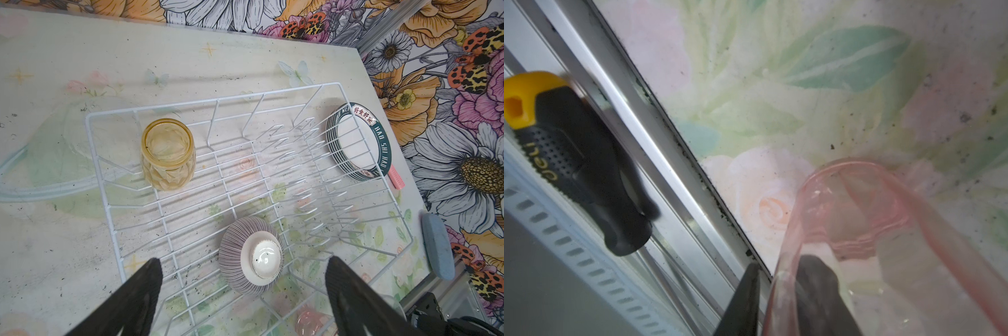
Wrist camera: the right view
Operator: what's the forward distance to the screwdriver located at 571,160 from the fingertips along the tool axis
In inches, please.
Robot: 1.1 inches
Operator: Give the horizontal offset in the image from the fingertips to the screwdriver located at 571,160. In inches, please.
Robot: left by 3.8 inches
